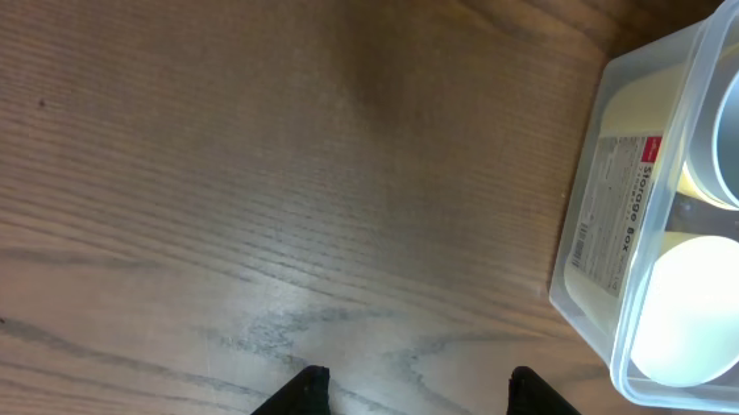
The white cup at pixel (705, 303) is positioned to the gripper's right.
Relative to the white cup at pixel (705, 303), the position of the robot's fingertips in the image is lower.
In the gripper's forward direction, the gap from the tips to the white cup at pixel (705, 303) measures 4 in.
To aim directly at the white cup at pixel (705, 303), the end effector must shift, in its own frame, down.
